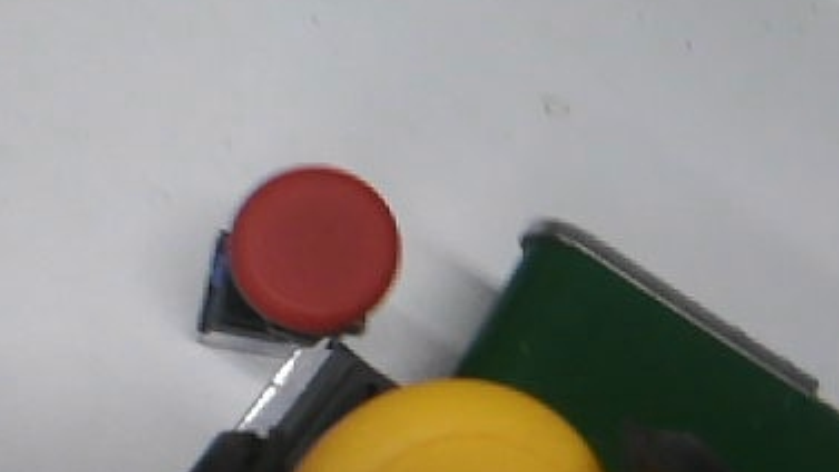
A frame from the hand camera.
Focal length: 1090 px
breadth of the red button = 1.4 inches
